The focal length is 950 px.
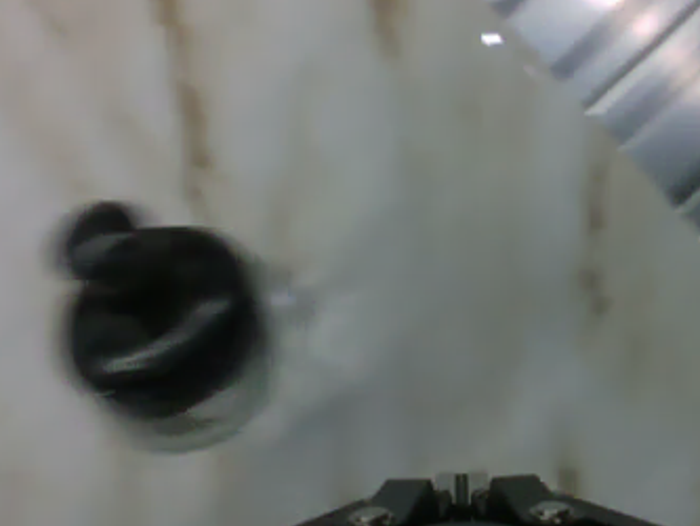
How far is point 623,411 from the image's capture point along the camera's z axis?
0.417 meters

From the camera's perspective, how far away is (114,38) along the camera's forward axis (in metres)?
0.420

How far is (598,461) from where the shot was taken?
41.9 cm

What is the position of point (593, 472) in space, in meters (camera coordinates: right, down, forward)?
(0.109, 0.094, 0.419)

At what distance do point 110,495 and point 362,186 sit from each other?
17.1 centimetres

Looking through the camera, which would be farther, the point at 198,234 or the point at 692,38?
the point at 692,38

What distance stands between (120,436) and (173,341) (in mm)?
137

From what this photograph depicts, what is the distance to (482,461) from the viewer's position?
1.383ft

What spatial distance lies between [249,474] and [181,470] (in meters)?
0.029

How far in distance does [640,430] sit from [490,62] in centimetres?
17.8

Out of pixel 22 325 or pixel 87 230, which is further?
pixel 22 325

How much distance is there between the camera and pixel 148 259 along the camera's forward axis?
29.3 cm

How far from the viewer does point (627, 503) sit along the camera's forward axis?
419 millimetres

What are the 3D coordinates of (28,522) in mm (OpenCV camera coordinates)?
(-135, 110, 434)

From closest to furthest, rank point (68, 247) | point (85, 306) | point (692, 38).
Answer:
point (68, 247), point (85, 306), point (692, 38)

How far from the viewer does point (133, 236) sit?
28.9 cm

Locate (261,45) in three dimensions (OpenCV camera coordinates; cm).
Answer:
(-3.8, -9.4, 41.6)

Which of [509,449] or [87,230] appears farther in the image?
[509,449]

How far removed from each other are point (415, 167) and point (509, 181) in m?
0.042

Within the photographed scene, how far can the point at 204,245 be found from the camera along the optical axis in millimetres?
316

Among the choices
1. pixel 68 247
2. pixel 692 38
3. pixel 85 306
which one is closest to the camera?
pixel 68 247

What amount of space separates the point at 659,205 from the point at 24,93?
0.912 ft

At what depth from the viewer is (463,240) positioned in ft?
1.365
